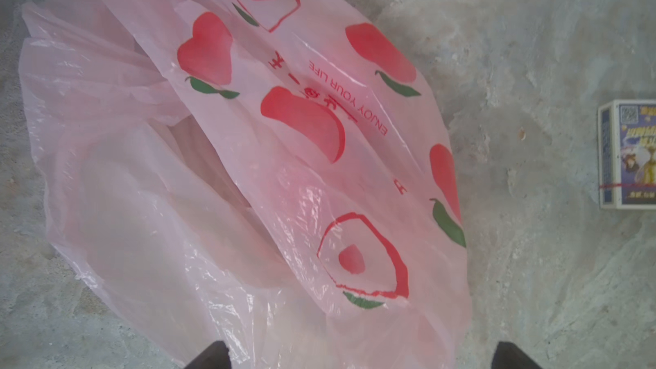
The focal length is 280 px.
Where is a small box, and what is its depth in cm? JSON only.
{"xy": [641, 126], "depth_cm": 23.9}
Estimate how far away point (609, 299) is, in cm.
25.1
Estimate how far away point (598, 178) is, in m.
0.257
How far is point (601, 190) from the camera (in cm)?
25.3
